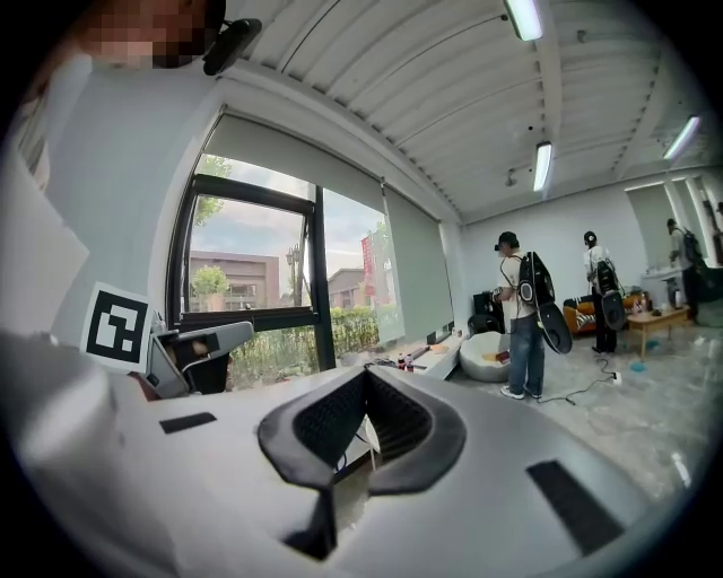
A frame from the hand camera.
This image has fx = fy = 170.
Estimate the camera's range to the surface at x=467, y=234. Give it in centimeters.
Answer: Roughly 352.2 cm.
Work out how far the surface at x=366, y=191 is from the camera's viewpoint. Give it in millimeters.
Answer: Roughly 1653 mm.
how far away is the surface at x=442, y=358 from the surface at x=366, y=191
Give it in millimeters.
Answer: Roughly 2036 mm.
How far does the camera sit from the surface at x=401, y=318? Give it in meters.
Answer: Roughly 1.734 m.
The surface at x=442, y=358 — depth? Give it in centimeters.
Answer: Roughly 179.7 cm.
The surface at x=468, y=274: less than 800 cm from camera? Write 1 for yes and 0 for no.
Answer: 1
